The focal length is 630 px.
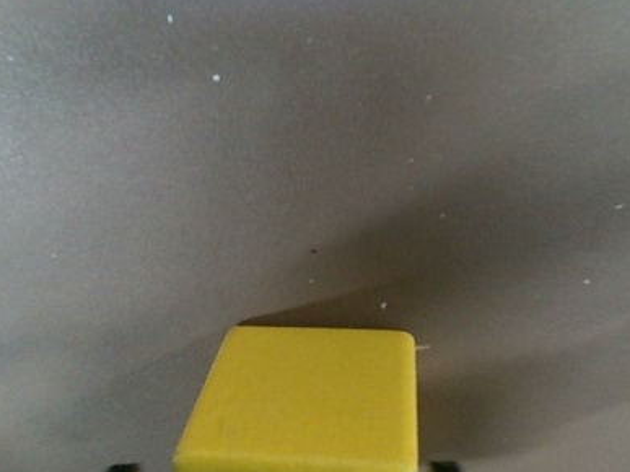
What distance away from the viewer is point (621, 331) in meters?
0.163

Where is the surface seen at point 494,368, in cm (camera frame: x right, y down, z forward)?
(5.0, 3.7, 17.4)

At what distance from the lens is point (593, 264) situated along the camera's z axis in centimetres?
15.7

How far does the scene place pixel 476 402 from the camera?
0.592 feet

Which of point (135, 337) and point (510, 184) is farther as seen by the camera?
point (135, 337)

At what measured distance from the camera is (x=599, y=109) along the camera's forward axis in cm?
14.1

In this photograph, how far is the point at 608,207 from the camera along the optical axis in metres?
0.150

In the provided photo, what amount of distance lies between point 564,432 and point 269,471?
9.2 cm

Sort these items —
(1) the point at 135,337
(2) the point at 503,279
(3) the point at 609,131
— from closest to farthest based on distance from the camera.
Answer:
(3) the point at 609,131
(2) the point at 503,279
(1) the point at 135,337

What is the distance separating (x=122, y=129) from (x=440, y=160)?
0.260 feet

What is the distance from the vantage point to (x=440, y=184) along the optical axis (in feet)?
0.509

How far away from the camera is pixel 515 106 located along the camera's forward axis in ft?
0.472

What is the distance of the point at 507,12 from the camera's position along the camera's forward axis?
0.136 m

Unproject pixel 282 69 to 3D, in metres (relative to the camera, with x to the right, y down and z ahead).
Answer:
(-0.008, -0.039, 0.148)

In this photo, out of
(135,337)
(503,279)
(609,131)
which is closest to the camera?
(609,131)

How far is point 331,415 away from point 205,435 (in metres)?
0.029

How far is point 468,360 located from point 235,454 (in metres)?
0.071

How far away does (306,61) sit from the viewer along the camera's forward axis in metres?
0.146

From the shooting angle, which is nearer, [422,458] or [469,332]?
[469,332]

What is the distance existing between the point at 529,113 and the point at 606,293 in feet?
0.171

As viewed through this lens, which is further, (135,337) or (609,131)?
(135,337)

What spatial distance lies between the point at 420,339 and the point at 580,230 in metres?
0.051

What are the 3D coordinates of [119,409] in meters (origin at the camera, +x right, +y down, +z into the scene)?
(-0.062, 0.055, 0.199)
